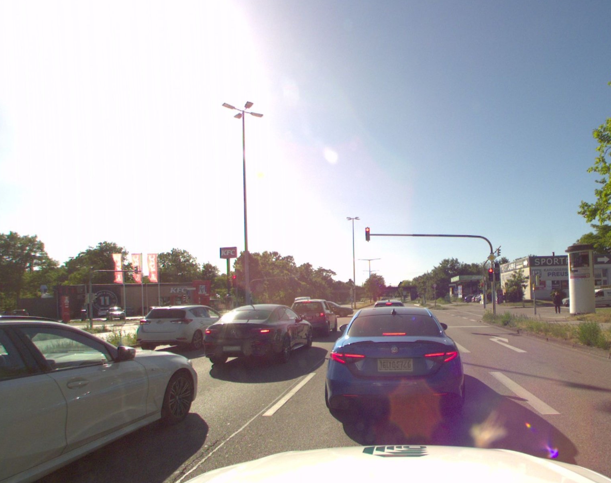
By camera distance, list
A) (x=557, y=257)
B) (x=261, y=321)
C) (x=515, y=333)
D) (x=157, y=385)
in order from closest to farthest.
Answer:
(x=157, y=385) < (x=261, y=321) < (x=515, y=333) < (x=557, y=257)

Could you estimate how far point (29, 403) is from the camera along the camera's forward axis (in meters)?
3.30

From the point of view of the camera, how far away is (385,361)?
179 inches

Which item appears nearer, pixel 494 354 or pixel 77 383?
pixel 77 383

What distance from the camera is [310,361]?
377 inches

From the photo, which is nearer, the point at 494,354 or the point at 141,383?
the point at 141,383

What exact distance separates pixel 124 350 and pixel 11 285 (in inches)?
3850

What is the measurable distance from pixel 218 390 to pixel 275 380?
3.31 ft

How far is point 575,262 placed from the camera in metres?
19.6

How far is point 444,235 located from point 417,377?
21.0 m

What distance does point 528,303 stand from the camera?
45.5 metres

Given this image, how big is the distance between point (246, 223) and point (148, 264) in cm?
3623

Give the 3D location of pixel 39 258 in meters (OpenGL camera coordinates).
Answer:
(-51.29, -4.25, -91.77)

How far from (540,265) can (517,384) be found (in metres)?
52.1

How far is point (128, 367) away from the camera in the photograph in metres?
4.39

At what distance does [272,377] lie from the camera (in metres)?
7.67

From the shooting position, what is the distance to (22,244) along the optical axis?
90.7 meters

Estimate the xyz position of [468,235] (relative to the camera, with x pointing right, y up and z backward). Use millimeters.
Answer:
(10388, 493, -23385)

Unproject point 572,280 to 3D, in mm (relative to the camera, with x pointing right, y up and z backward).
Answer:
(15304, -2005, -19677)

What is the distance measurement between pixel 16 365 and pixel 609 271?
62.1 metres

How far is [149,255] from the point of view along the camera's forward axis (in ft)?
197

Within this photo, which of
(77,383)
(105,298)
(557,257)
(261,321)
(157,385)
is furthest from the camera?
(105,298)
